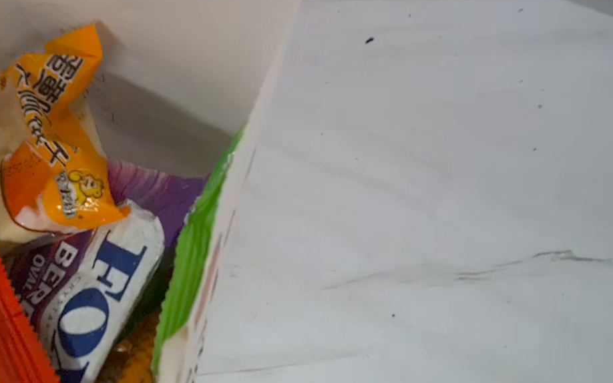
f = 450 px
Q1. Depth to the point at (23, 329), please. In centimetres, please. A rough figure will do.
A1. 12 centimetres

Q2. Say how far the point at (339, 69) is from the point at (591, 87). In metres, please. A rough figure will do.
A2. 0.22 metres

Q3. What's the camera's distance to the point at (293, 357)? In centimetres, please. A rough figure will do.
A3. 36 centimetres

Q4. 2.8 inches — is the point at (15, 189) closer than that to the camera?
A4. No

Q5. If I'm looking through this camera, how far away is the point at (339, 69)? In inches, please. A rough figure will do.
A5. 17 inches

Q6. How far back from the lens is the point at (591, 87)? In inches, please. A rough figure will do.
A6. 19 inches

